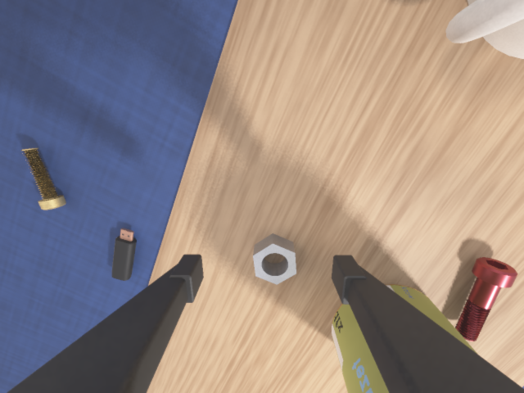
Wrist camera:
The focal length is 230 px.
What movement along the gripper's own three axes takes its tips to the nut? Right: 0.7 centimeters, down: 3.2 centimeters, forward: 4.4 centimeters
The bolt at <43, 182> left of the gripper? Yes
For the bolt at <484, 295>, what's the left/right correction for the gripper? Right: 13.5 centimeters
how much do i slide the jaws over and up or down so they're lined up on the surface at <185, 358> Left: 6.6 centimeters, down: 12.4 centimeters
From the fingertips, how far forward (along the gripper axis) is the bolt at <43, 182>? ~4.7 centimeters
State the gripper-frame displacement from the fingertips to the surface at <266, 12>. Left: 0.1 centimeters, up: 11.1 centimeters, forward: 4.8 centimeters
Along the line the hand is pointing, how far ahead of the fingertips does the bolt at <484, 295> lie? ~3.5 centimeters
Measure how far the bolt at <484, 295> sits above or below the gripper's centerline in the wrist view. Down: 4.2 centimeters
